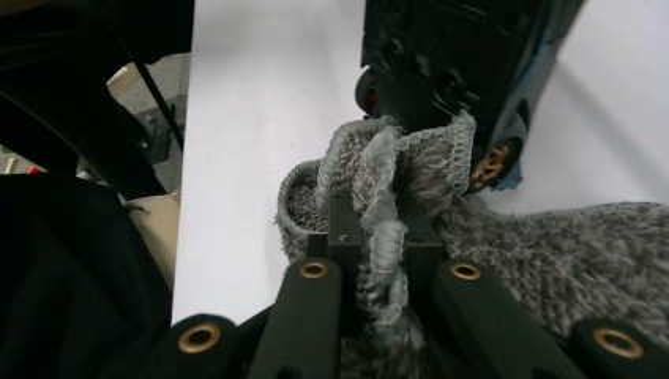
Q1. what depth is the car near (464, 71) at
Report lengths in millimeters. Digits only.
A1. 81

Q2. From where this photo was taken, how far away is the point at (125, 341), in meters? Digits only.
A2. 0.23

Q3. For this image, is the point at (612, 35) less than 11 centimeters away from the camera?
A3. No

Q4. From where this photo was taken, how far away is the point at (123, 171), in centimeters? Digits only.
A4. 43

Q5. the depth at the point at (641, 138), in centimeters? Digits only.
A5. 15

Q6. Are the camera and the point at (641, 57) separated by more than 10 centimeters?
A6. Yes

